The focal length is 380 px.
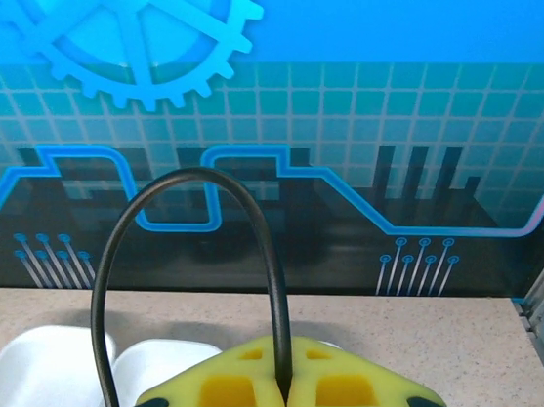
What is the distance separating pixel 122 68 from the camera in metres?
0.439

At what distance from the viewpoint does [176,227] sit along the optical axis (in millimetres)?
593

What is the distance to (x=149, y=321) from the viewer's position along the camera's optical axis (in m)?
0.637

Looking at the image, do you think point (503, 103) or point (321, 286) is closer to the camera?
point (503, 103)

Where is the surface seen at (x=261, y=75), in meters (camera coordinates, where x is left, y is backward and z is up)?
(0.012, -0.436, 0.144)

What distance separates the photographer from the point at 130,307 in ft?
2.161

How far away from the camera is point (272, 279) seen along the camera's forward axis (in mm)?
77

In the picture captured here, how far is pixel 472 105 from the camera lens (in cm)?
44.3

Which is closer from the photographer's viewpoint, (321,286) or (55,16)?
(55,16)

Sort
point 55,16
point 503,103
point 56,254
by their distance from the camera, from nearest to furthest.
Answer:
1. point 55,16
2. point 503,103
3. point 56,254

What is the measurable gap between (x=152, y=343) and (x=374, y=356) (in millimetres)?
330

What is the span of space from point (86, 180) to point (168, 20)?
260 millimetres

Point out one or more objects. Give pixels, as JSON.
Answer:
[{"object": "black cable", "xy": [182, 177]}]

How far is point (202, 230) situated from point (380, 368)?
53.8 centimetres

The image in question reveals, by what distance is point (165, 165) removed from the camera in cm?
52.1

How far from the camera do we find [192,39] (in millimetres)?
415

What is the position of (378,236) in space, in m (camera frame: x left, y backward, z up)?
(-0.164, -0.585, -0.051)

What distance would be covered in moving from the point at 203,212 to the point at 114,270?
0.221 metres
